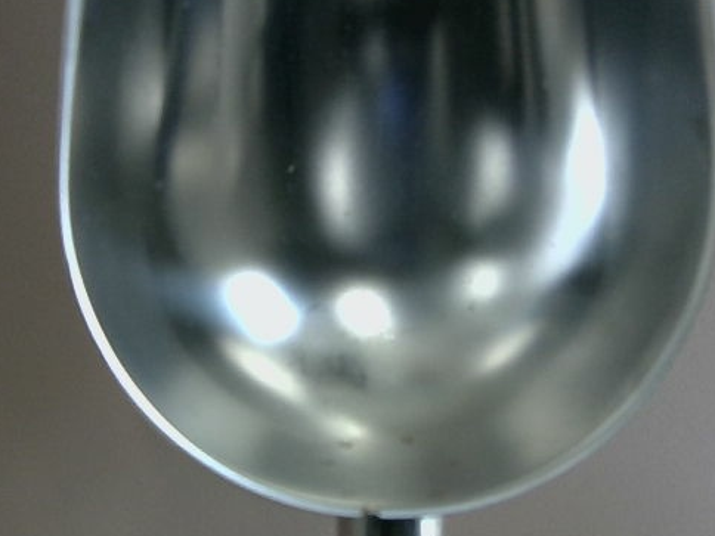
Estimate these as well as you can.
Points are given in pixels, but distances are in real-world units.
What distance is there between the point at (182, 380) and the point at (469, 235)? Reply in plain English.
They're about 0.074m apart.
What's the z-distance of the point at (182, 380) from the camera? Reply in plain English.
That's 0.147m.
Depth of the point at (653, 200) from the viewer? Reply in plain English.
Roughly 0.177m.
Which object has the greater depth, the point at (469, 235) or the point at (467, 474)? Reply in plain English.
My answer is the point at (469, 235).
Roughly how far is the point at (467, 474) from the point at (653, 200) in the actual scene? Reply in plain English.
Estimated: 0.088m.
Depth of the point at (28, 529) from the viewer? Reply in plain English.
Roughly 0.201m from the viewpoint.
